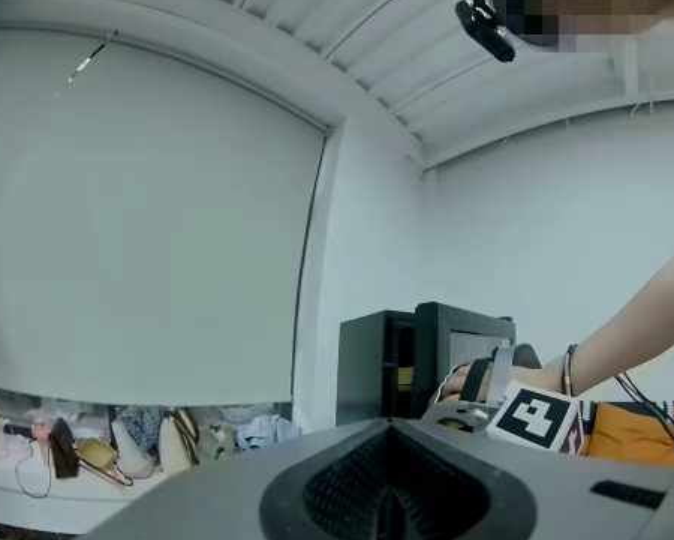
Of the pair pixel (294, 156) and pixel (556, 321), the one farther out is pixel (294, 156).
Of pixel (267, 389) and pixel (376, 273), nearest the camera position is pixel (267, 389).
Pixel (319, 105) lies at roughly 1.54 m from the camera.
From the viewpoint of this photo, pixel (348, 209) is 1.44 m away.
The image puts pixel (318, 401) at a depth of 1.07 m.
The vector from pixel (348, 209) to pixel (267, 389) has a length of 1.17 m.
